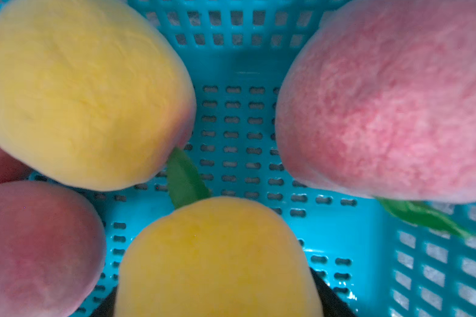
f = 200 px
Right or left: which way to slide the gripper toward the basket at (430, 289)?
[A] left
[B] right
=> [B] right
